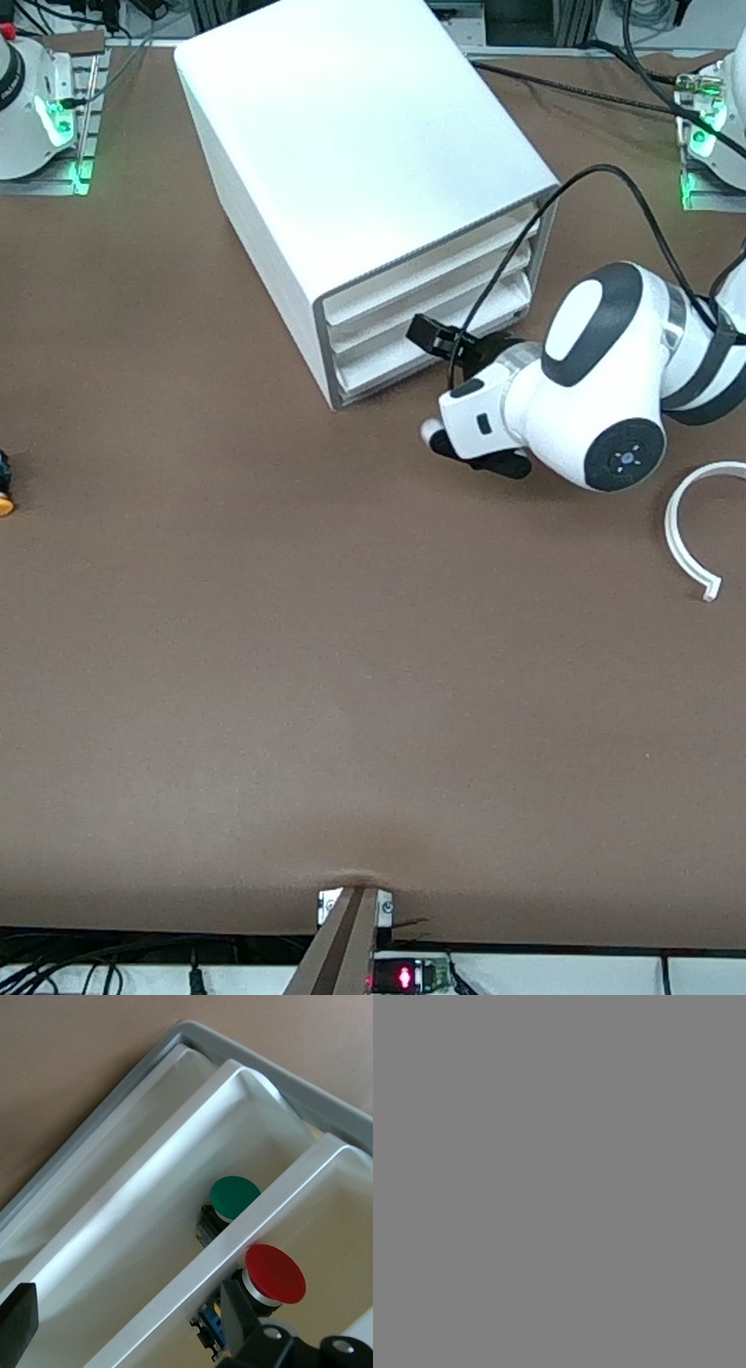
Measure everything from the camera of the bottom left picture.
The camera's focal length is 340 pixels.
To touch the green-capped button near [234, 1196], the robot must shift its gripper 7.0cm right, 3.1cm up and 8.2cm forward.
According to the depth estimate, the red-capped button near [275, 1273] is 19.6cm from the camera.
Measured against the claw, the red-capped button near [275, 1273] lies right.
